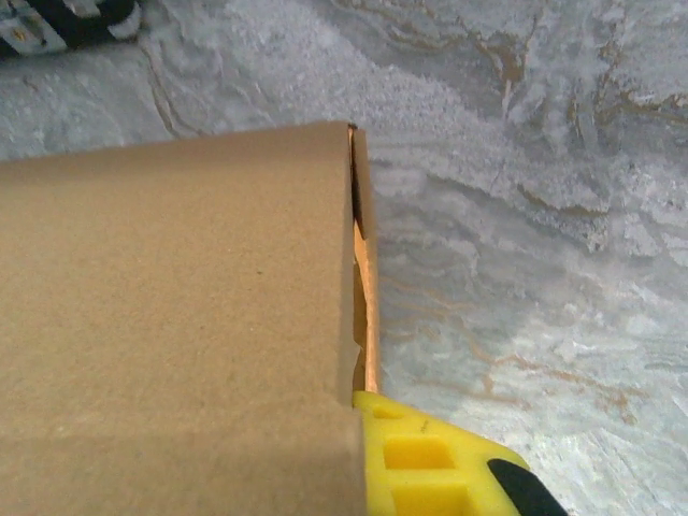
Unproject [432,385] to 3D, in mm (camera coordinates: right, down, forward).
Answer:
(36, 52, 173)

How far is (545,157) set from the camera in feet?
0.639

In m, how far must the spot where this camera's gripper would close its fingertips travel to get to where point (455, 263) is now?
0.109

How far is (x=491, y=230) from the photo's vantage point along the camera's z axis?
18.8cm

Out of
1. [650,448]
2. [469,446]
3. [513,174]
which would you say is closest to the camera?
[469,446]

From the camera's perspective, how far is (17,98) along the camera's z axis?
232 millimetres

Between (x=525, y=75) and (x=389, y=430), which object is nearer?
(x=389, y=430)

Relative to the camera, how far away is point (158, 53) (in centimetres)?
23.2

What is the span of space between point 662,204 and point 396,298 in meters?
0.125

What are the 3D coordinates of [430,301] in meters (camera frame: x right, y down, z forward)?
(0.037, 0.019, 0.182)

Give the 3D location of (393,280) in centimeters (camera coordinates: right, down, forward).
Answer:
(2.1, 1.0, 18.6)

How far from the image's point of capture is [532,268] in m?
0.182

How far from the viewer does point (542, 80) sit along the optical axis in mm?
206

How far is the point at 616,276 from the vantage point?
17.8 centimetres

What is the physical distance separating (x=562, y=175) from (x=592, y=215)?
0.022 meters

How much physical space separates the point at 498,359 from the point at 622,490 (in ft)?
0.209

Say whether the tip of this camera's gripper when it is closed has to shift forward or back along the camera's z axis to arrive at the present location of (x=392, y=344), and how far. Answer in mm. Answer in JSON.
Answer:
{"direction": "forward", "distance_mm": 85}

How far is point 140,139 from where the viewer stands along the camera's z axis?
0.218m

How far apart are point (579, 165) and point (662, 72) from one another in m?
0.065

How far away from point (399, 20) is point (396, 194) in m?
0.101

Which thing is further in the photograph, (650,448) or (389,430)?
(650,448)

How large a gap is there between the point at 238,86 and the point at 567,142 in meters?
0.167

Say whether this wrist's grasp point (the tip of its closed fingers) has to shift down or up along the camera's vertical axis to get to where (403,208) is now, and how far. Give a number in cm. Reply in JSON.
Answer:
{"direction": "up", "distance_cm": 5.9}

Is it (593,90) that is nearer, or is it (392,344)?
(392,344)

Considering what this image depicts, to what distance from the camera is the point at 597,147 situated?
194 millimetres

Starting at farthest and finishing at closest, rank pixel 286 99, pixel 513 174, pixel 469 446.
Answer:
1. pixel 286 99
2. pixel 513 174
3. pixel 469 446

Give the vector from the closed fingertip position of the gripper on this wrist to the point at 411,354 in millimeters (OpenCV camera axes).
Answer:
(27, 5, 84)
